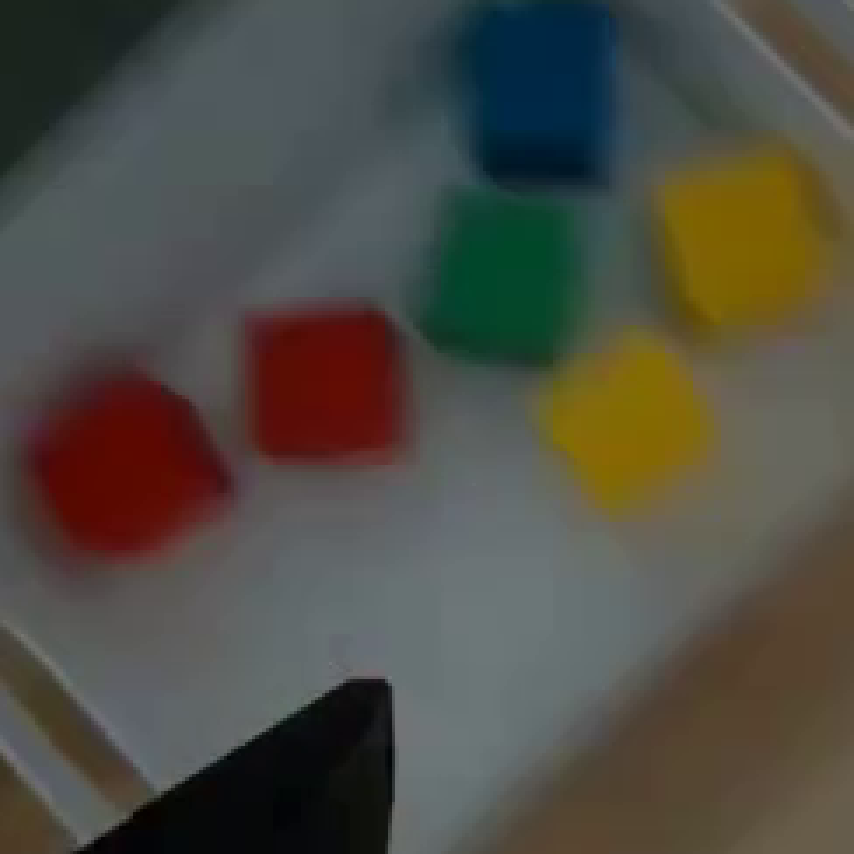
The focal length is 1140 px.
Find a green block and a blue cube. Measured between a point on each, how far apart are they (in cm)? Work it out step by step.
Green block: pixel (502, 313), depth ≈ 23.1 cm
Blue cube: pixel (540, 40), depth ≈ 23.1 cm
Difference across the image ≈ 5.7 cm
Depth difference = 23.1 − 23.1 = 0.0 cm
Straight-line distance = √(difference across the image² + depth difference²) = √(5.7² + 0.0²) = 5.7 cm
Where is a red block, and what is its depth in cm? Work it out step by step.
Position in the image: (323, 348)
Edge pixels: (250, 383), (404, 383)
Size in the image = 404 − 250 = 154 px
Physical size ≈ 3.2 cm
Distance from the camera = focal length × physical size / size in the image = 1140 × 3.2 / 154 = 23.7 cm
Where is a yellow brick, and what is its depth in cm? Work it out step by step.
Position in the image: (628, 418)
Edge pixels: (581, 354), (673, 482)
Size in the image = √((673 − 581)² + (482 − 354)²) = 158 px
Physical size ≈ 3.2 cm
Distance from the camera = focal length × physical size / size in the image = 1140 × 3.2 / 158 = 23.1 cm
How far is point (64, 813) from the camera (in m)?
0.191
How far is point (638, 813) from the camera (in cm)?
26.4
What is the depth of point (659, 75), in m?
0.257
